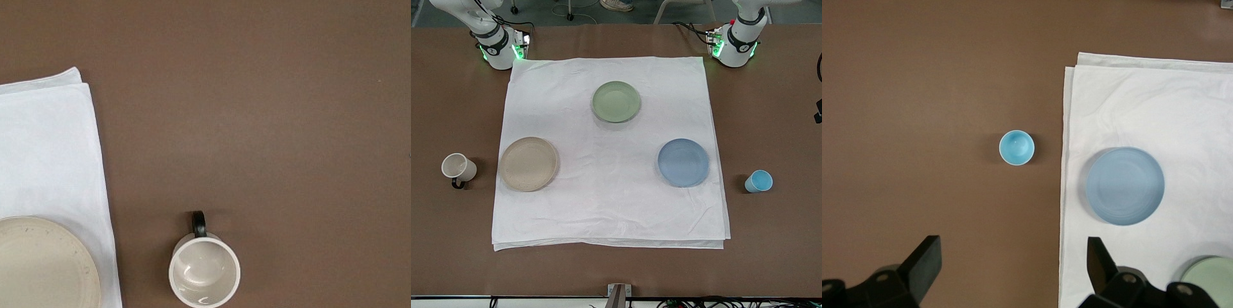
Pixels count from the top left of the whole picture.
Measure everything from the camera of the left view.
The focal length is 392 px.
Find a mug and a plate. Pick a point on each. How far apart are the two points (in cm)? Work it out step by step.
Mug: at (205, 273), depth ≈ 60.0 cm
Plate: at (22, 288), depth ≈ 58.3 cm
Offset in the image plane ≈ 27.5 cm
Depth offset = 60.0 - 58.3 = 1.7 cm
Distance = sqrt(offset in the image plane^2 + depth offset^2) = sqrt(27.5^2 + 1.7^2) = 27.6 cm
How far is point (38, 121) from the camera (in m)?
0.590
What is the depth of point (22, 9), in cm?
59.4
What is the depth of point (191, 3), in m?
0.602
